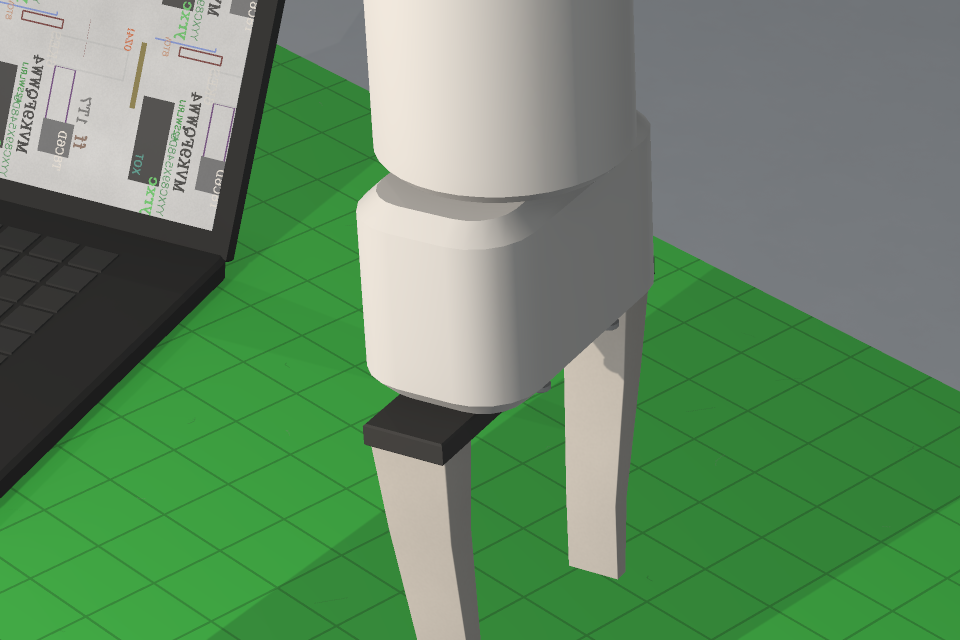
I'd like to know which is nearer the camera: the point at 555,108 or the point at 290,3.

The point at 555,108, it seems.

I'd like to know which is nearer the camera: the point at 31,327 or the point at 621,460.

The point at 621,460, it seems.

So is the point at 236,219 further from the camera than 10ft, would you say?

no

